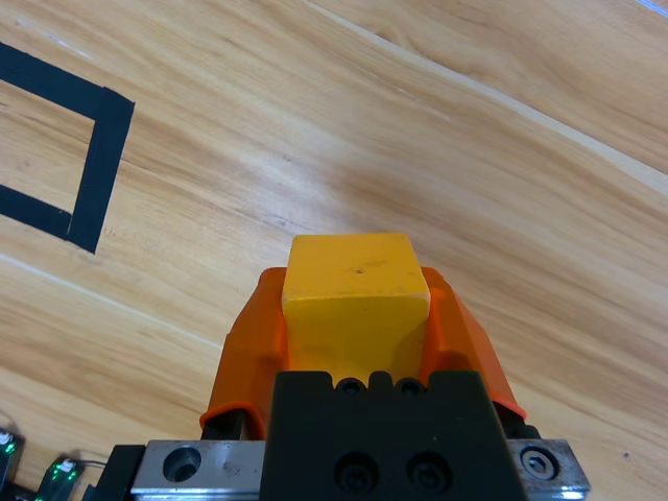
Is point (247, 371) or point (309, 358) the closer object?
point (247, 371)

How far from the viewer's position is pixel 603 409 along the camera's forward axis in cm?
28.3

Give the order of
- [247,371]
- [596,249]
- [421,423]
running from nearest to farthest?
[421,423], [247,371], [596,249]

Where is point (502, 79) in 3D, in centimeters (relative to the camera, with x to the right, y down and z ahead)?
(9.2, -9.7, 22.0)

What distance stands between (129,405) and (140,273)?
110 millimetres

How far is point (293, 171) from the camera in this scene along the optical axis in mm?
243

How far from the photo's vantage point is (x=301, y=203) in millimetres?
249

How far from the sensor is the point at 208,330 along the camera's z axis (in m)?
0.281

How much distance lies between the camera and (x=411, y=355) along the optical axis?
0.124 meters

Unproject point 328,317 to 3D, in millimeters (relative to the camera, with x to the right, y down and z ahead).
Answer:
(-2, 17, 118)

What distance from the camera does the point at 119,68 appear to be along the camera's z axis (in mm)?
230

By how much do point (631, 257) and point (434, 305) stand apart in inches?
7.85

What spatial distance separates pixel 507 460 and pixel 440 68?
20.8 centimetres

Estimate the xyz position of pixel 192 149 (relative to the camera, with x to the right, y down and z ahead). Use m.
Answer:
(-0.084, -0.065, 0.242)

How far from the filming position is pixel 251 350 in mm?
104

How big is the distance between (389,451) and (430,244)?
19.6 centimetres

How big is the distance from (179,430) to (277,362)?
25.5 cm

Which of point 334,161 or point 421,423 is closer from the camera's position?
point 421,423

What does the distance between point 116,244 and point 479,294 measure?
237 millimetres

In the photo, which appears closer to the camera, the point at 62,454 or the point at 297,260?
the point at 297,260

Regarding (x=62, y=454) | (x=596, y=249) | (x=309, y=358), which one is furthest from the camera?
(x=62, y=454)

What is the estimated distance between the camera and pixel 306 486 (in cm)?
6.2

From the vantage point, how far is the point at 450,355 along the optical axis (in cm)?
10.2
